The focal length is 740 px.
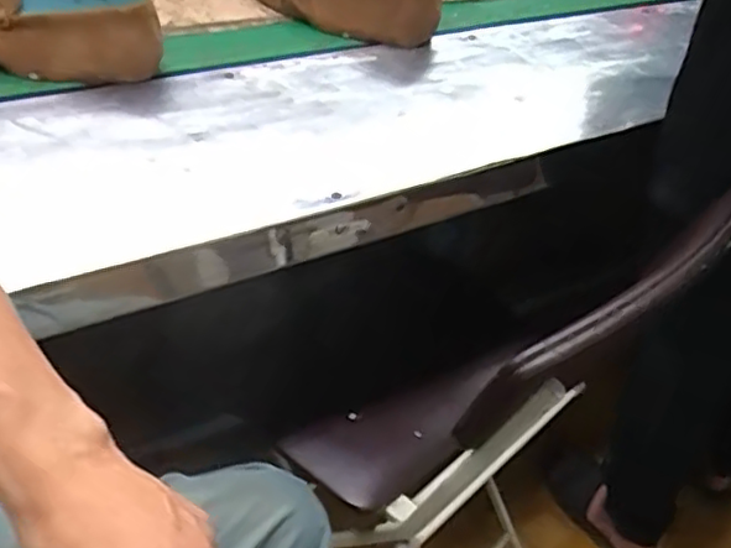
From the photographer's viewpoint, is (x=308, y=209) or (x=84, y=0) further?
(x=84, y=0)

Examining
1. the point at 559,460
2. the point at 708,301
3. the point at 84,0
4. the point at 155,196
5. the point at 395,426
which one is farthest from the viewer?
the point at 559,460

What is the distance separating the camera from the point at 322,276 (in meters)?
1.344

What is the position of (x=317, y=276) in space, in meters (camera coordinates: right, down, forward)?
(-0.086, 0.004, 1.351)

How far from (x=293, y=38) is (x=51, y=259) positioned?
0.451m

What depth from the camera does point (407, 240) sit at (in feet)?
3.891

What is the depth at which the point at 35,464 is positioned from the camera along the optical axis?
1.241ft

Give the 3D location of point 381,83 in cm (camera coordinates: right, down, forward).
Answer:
(2.0, -22.9, 88.7)

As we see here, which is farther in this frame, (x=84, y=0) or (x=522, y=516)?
(x=522, y=516)

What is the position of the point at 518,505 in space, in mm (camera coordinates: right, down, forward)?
(265, 398, 1271)

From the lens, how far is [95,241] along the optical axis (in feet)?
2.163

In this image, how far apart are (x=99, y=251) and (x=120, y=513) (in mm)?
323

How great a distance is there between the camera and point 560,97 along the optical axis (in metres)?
0.891

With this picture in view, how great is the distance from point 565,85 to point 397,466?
0.513 meters

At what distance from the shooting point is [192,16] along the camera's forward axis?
968mm

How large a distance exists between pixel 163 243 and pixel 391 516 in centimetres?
39.0

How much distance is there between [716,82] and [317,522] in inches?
23.91

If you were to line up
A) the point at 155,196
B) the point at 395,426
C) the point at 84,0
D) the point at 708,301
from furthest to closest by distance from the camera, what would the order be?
the point at 708,301
the point at 395,426
the point at 84,0
the point at 155,196

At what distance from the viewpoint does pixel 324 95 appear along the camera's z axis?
2.761ft

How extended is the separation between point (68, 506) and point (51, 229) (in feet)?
1.169

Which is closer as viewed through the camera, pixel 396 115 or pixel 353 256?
pixel 396 115

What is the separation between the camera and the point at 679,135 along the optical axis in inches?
34.38

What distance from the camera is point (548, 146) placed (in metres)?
0.801
